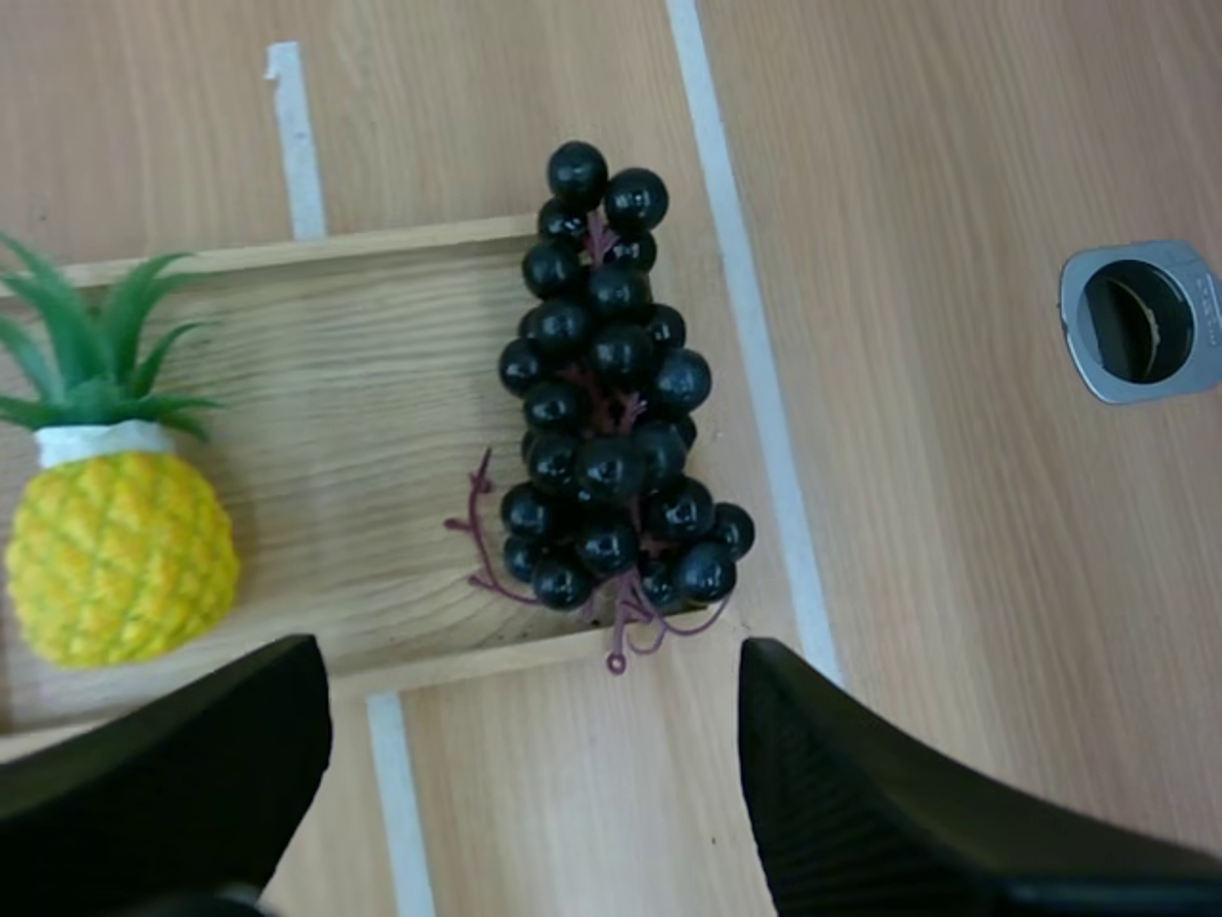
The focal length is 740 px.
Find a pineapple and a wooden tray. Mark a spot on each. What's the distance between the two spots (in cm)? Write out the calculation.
Pineapple: pixel (121, 562), depth ≈ 20.2 cm
Wooden tray: pixel (350, 352), depth ≈ 27.0 cm
Gap in the image plane ≈ 7.9 cm
Depth gap = 27.0 − 20.2 = 6.8 cm
Straight-line distance = √(gap in the image plane² + depth gap²) = √(7.9² + 6.8²) = 10.4 cm
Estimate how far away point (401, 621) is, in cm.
26.3
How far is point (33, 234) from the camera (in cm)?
27.1
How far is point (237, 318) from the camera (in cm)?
26.7
